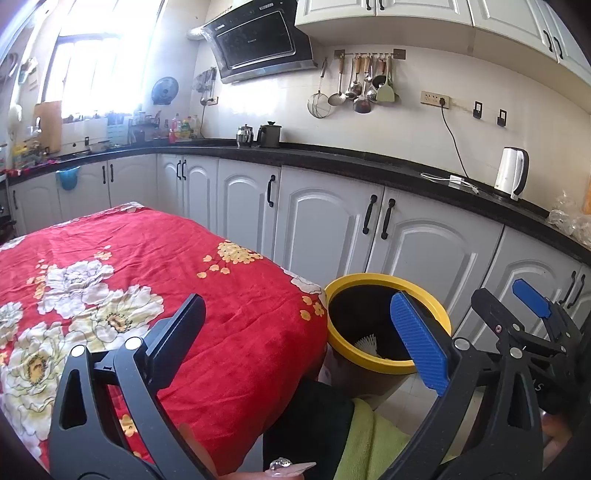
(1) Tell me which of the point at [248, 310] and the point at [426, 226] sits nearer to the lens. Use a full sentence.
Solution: Of the point at [248, 310] and the point at [426, 226], the one in front from the camera's view is the point at [248, 310].
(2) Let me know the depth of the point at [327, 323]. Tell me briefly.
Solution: The point at [327, 323] is at a depth of 351 millimeters.
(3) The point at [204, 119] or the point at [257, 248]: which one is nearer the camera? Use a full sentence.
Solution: The nearer to the camera, of the point at [204, 119] and the point at [257, 248], is the point at [257, 248].
